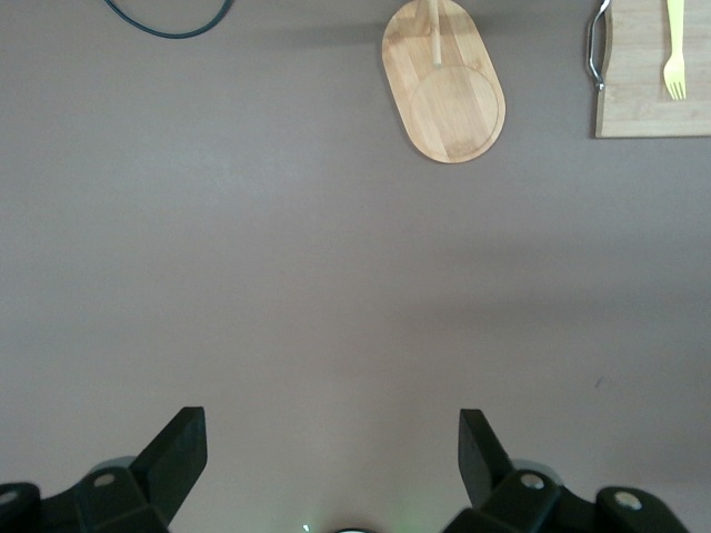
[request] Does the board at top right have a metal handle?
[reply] Yes, it does.
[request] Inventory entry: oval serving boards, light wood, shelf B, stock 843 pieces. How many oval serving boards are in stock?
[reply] There are 843 pieces in stock.
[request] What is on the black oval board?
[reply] The oval board is not black but light wood-coloured, and a pale stick-like piece is over it.
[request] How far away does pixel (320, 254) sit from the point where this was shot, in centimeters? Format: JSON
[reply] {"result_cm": 62.9}
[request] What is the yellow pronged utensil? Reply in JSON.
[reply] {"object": "fork"}
